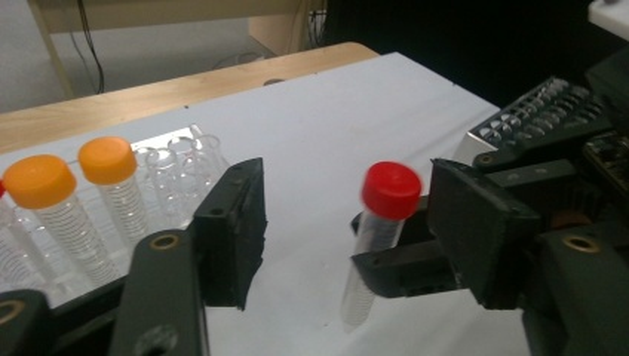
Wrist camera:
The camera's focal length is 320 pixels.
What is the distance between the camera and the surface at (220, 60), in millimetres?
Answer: Somewhere near 1918 millimetres.
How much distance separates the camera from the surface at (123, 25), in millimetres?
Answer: The depth is 1263 millimetres.
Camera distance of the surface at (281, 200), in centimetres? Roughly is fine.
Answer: Approximately 29 centimetres.
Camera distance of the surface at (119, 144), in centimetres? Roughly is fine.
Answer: Somewhere near 14 centimetres.
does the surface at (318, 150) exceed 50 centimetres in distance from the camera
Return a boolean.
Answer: false
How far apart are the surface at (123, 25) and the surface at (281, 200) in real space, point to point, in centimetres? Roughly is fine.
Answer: 136 centimetres
